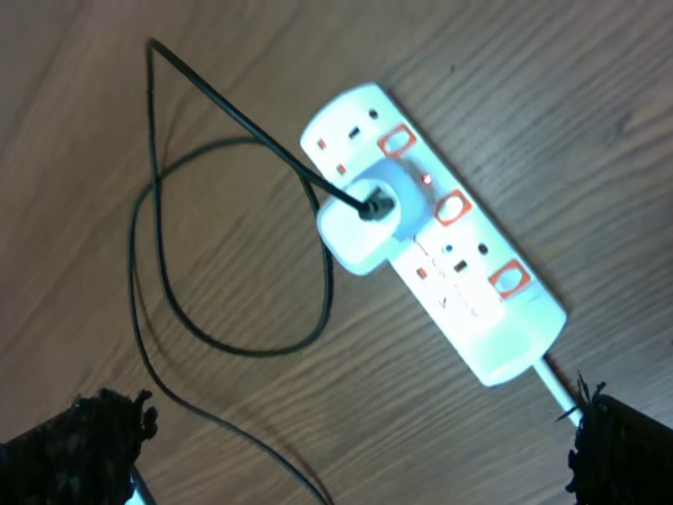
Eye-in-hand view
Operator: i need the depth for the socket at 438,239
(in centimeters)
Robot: Approximately 27.7 centimeters.
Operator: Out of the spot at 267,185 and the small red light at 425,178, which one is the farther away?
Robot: The spot at 267,185.
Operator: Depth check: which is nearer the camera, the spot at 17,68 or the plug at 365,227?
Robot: The plug at 365,227.
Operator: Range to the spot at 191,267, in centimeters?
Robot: Approximately 40.7 centimeters.
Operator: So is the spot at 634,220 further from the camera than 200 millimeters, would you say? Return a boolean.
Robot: True
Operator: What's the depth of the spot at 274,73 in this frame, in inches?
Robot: Approximately 13.7 inches.
